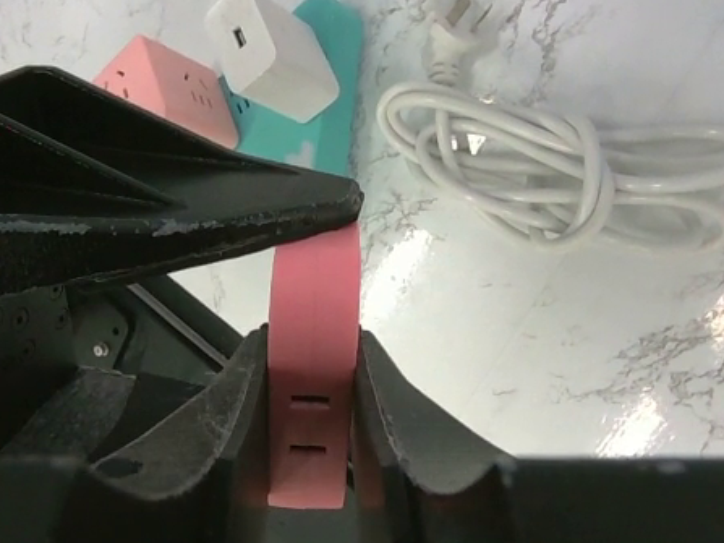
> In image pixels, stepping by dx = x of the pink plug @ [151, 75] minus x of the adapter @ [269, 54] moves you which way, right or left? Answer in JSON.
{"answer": "left"}
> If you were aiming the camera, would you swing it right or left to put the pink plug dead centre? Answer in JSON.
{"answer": "left"}
